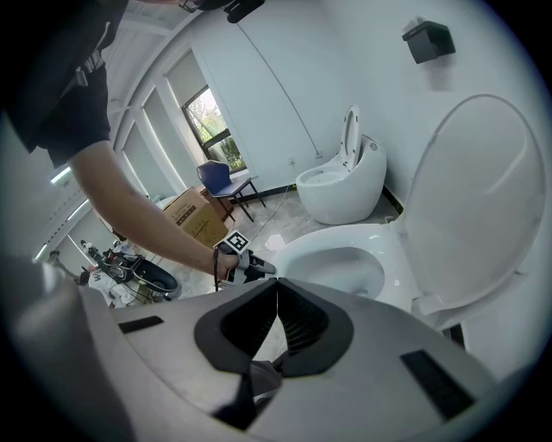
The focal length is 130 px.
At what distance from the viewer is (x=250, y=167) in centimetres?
176.6

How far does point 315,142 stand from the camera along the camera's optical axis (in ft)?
4.509

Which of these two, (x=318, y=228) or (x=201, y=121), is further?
(x=201, y=121)

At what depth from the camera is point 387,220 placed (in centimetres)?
75.7

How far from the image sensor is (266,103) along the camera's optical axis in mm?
1193

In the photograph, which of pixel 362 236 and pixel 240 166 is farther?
pixel 240 166

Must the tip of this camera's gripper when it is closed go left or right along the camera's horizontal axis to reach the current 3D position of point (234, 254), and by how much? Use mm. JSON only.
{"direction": "left", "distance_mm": 124}

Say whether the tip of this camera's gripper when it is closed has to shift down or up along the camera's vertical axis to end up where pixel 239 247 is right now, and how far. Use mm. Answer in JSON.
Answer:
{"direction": "down", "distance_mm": 31}

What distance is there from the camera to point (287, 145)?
147.0cm

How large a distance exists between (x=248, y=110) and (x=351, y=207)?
1.553 metres

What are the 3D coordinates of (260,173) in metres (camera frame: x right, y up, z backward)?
(-0.267, 0.641, -1.788)

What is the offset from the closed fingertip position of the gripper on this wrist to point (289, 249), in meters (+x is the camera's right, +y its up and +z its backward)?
(0.045, -0.069, -0.404)

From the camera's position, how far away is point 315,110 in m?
1.149

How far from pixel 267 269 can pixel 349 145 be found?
38.99 inches

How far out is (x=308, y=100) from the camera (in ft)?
3.589

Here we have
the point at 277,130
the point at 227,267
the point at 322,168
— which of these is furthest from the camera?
the point at 277,130

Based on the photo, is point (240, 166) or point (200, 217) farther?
point (240, 166)

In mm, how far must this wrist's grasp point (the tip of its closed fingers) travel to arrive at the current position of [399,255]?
410

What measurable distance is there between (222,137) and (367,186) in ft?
7.071

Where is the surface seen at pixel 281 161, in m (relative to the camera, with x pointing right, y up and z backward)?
(0.024, 0.741, -1.612)

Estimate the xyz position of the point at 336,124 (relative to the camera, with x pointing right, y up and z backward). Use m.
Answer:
(0.623, 1.022, -1.184)

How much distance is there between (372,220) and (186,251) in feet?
3.888

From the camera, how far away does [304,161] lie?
5.080ft

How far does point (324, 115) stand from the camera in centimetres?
115.5

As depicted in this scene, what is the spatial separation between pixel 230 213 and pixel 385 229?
1959mm

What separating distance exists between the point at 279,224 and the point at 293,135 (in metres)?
1.045

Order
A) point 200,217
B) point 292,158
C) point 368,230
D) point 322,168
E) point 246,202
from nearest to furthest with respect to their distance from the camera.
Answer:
point 368,230, point 322,168, point 200,217, point 292,158, point 246,202
